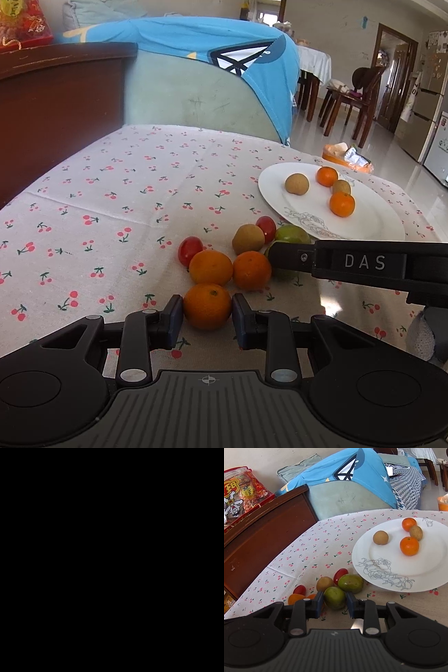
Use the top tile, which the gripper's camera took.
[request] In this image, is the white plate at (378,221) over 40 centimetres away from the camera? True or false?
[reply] False
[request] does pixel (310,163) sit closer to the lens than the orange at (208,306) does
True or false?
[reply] False
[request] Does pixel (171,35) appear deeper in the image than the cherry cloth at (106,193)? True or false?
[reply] True
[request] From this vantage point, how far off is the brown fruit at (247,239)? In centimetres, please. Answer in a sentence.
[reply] The distance from the camera to the brown fruit at (247,239) is 21.0 centimetres.
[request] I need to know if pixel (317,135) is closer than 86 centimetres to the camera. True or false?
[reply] False
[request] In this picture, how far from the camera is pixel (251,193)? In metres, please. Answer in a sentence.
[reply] The distance between the lens and pixel (251,193) is 0.309 metres.
